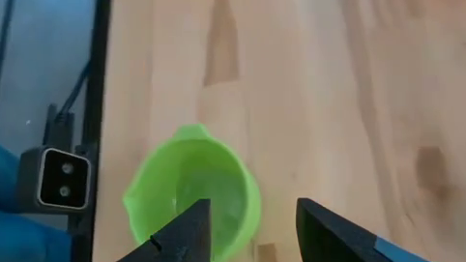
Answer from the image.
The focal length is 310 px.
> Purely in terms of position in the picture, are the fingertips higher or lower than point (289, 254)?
higher
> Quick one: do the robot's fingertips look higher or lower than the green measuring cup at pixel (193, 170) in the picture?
lower
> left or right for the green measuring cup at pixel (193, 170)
left
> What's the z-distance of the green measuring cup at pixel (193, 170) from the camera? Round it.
23 centimetres
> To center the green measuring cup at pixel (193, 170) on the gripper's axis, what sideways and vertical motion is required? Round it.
4 centimetres to the left / 3 centimetres down
